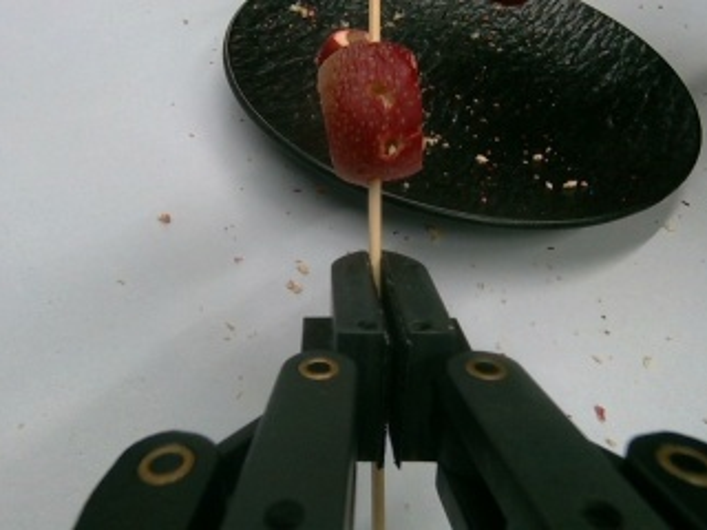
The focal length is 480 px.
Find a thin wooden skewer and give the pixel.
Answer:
[372, 226]

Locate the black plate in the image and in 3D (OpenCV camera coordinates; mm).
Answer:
[573,133], at (95, -57, 213)

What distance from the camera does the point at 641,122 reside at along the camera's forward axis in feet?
0.705

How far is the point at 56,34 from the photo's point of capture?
231 millimetres

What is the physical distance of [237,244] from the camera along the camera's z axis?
16.6 centimetres

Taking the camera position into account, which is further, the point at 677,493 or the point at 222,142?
the point at 222,142

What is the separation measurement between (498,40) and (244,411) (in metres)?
0.232

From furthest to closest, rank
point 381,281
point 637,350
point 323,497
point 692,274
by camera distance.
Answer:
point 692,274
point 637,350
point 381,281
point 323,497

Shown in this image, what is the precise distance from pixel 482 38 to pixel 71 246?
0.225 m

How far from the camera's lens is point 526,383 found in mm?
68

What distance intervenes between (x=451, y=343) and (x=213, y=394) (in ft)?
0.270

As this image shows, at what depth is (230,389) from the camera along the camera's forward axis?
13.4cm

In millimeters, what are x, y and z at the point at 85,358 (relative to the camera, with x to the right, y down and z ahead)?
(-78, 27, 134)

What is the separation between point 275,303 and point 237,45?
0.120 meters

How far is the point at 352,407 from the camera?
0.208 feet

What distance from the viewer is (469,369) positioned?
71 millimetres

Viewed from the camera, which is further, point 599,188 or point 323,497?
point 599,188

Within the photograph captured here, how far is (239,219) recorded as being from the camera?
173 millimetres

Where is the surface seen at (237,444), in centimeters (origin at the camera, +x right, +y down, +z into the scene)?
(-1.6, 2.5, 6.7)
